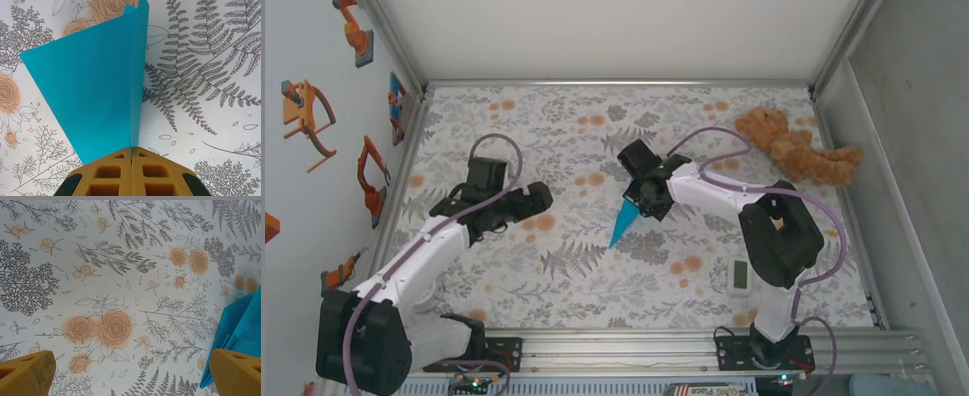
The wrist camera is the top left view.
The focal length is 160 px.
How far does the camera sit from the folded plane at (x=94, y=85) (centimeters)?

approximately 9.6 centimeters

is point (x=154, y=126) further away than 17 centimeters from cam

no

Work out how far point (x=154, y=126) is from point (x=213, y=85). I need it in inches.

approximately 2.1 inches

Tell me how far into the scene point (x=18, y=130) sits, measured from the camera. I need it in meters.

approximately 0.175 meters

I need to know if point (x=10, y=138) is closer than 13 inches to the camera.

yes

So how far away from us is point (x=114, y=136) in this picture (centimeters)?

approximately 10.7 centimeters

